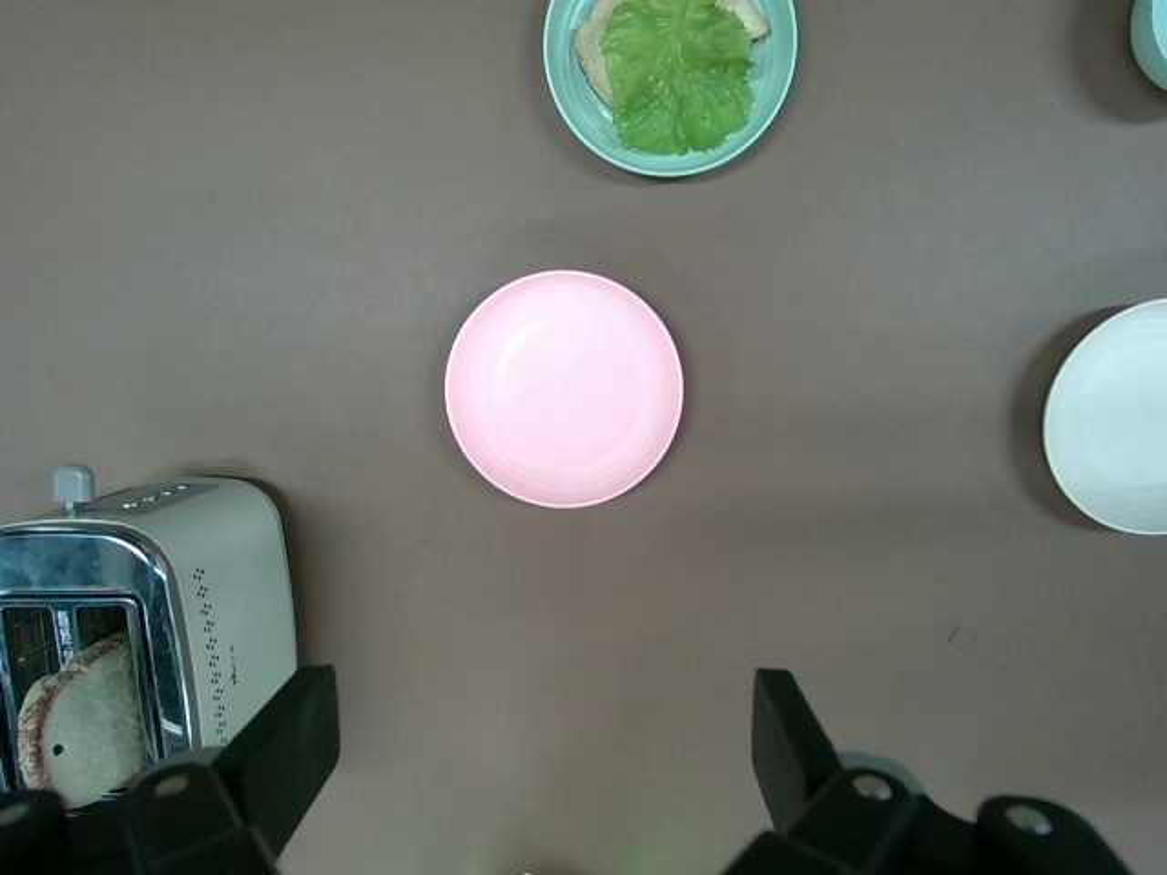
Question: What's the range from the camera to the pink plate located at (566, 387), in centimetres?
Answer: 61.3

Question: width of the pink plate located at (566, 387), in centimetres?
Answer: 19.8

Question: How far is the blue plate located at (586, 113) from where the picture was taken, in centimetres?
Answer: 57.1

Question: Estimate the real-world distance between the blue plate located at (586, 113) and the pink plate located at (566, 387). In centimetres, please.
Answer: 22.3

